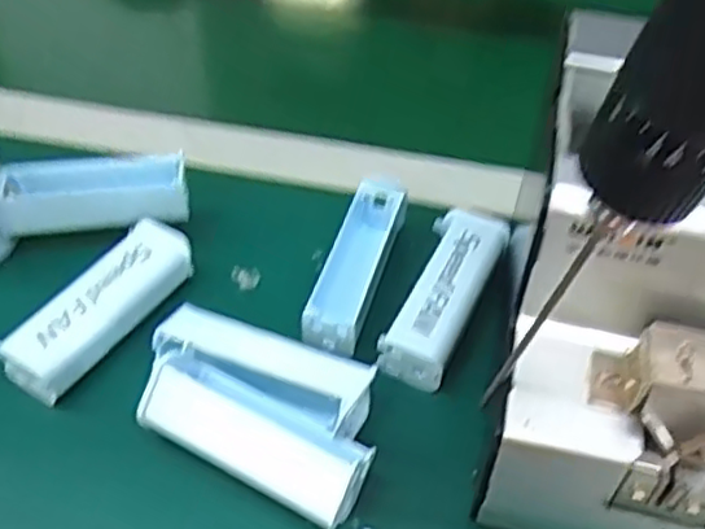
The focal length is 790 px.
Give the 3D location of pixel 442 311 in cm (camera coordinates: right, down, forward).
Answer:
(4.4, 2.3, 39.1)

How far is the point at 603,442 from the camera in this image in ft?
0.928

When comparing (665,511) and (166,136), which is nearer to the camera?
(665,511)

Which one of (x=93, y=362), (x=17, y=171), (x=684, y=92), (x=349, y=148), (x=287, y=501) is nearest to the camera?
(x=684, y=92)

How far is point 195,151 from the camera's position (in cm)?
94.4

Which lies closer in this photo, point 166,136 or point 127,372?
point 127,372

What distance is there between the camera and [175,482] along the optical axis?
1.154ft

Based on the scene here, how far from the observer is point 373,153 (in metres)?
1.010

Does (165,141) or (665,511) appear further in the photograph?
(165,141)

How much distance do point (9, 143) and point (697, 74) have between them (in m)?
0.367

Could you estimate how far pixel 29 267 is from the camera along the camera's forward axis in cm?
44.9

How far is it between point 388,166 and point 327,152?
0.080 metres

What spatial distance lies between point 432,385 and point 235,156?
63.7cm

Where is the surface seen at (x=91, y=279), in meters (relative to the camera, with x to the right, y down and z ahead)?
(-0.131, 0.007, 0.398)

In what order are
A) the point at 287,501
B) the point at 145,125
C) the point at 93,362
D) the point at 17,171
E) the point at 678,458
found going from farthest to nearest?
the point at 145,125
the point at 17,171
the point at 93,362
the point at 287,501
the point at 678,458

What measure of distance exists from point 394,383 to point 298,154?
2.073 ft

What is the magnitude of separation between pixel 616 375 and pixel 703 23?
16.1cm

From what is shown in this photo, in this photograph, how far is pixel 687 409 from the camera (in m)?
0.279

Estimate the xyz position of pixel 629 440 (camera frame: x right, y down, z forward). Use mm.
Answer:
(99, 63, 284)

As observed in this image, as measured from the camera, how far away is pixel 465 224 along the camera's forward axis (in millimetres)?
430

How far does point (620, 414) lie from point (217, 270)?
23.1 centimetres

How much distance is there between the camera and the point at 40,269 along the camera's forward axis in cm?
45.1

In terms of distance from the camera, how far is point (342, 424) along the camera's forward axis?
1.151 ft
